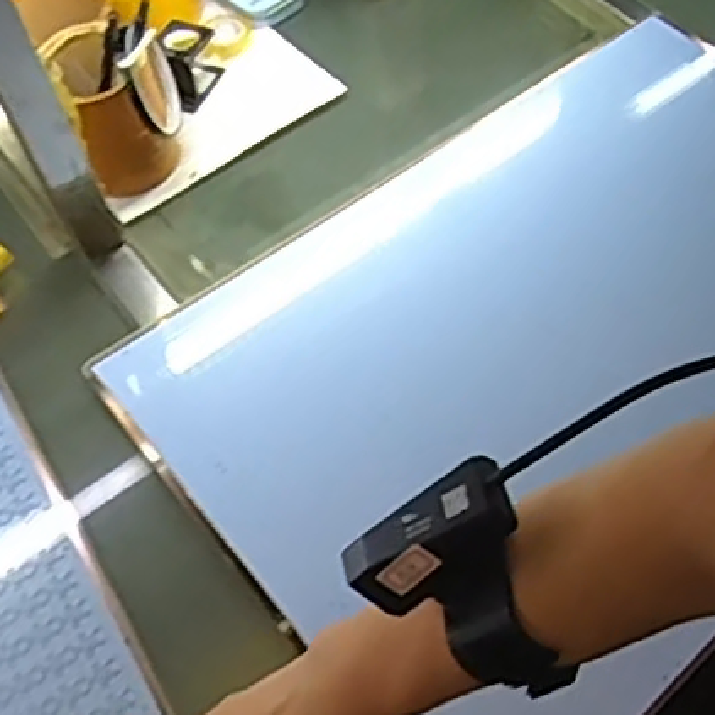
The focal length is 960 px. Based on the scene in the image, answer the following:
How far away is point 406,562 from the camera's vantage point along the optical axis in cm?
39.1

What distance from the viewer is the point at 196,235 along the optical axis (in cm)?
77.1

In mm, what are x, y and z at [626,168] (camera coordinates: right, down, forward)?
(242, -171, 834)

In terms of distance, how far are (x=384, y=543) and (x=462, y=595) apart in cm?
4.2

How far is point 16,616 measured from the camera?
0.61 m

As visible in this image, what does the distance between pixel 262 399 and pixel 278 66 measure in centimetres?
29.7

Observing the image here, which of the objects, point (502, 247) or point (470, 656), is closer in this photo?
point (470, 656)

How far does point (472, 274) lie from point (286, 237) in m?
0.21

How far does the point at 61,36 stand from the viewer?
0.76 metres

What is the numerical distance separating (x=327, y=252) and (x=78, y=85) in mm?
241

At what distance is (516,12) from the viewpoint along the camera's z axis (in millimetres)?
921

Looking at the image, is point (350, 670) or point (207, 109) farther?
point (207, 109)

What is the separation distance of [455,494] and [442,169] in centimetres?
51.4

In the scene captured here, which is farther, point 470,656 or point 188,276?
point 188,276

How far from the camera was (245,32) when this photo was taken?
892mm

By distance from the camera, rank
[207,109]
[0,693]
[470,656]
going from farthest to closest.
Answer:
[207,109] → [0,693] → [470,656]

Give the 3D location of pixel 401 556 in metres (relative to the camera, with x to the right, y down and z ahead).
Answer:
(0.019, 0.078, 0.390)

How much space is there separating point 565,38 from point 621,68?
8.8 centimetres

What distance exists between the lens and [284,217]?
772mm

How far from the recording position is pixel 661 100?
0.83 meters

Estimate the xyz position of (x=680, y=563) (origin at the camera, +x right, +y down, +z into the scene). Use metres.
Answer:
(0.119, 0.076, 0.350)

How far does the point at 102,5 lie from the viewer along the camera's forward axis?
2.594 feet

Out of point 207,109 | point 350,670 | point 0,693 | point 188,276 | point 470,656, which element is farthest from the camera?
point 207,109
